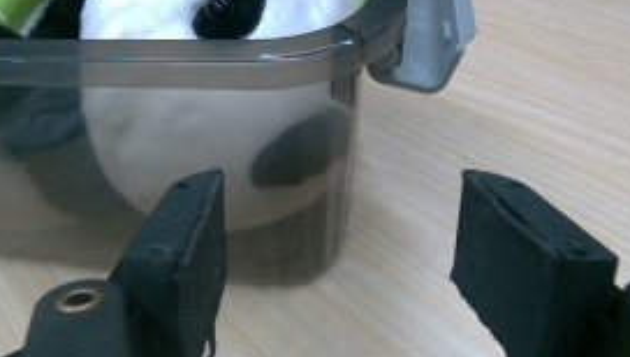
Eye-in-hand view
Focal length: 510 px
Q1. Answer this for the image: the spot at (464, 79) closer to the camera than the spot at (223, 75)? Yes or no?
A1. No

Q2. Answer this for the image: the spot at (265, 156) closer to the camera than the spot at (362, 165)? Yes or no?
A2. Yes

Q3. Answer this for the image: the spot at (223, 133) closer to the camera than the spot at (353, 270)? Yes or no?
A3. Yes

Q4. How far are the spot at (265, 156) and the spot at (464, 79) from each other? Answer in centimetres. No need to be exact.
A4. 21

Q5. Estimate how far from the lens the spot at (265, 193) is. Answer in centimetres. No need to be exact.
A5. 17

